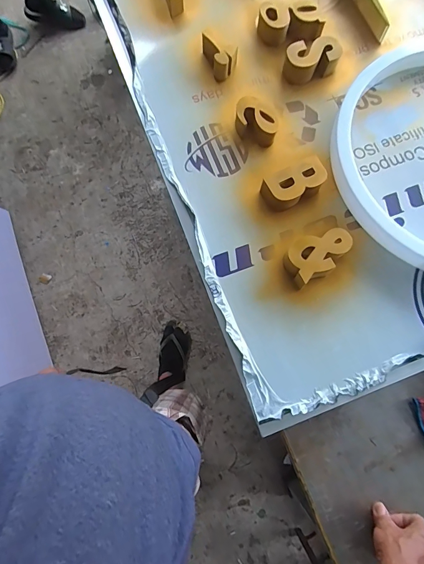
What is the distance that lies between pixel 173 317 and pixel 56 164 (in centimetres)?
88.5

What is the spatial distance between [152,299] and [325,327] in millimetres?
917

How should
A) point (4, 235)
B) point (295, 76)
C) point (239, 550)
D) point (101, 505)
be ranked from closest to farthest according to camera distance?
point (101, 505) → point (295, 76) → point (239, 550) → point (4, 235)

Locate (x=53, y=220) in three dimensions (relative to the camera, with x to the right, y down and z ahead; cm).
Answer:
(-67.0, -25.9, 147.0)

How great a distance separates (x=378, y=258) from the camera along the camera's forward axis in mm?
622

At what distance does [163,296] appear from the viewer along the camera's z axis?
140.5cm

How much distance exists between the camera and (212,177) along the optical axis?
2.189 ft

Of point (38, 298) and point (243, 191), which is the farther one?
point (38, 298)

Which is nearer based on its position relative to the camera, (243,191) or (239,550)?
(243,191)

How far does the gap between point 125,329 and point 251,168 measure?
2.991 ft

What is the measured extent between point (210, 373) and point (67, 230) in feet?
2.76

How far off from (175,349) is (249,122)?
88.4 centimetres

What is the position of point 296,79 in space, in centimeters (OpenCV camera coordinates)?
(17.7, -42.4, 73.0)

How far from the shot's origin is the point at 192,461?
485mm

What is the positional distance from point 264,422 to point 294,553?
0.97 metres

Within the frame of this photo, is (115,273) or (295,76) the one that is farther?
(115,273)

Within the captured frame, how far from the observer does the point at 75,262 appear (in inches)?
56.53

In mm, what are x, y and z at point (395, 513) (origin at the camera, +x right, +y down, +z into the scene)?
(278, 353, 529)

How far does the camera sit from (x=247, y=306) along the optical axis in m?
0.60

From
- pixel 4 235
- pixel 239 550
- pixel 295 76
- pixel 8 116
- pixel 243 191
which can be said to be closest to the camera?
pixel 243 191

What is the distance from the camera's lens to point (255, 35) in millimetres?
752

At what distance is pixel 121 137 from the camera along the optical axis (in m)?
1.60

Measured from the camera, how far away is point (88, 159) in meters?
1.58
